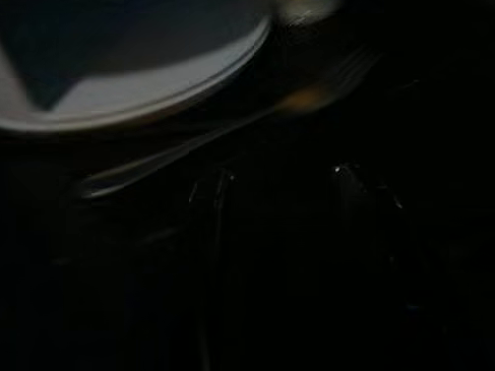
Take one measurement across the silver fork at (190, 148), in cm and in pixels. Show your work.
True size: about 19.4 cm
Edges: (85, 198), (375, 62)
Size in pixels = sqrt((375 - 85)^2 + (198 - 62)^2) = 320 px
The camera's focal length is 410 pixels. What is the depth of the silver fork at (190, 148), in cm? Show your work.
Distance = focal length * true size / size in pixels = 410 * 19.4 / 320 = 24.9 cm
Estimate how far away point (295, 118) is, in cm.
23.5
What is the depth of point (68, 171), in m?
0.216
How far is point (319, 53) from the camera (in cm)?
28.5
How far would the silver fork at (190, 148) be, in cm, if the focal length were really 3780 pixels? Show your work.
Distance = focal length * true size / size in pixels = 3780 * 19.4 / 320 = 229.2 cm
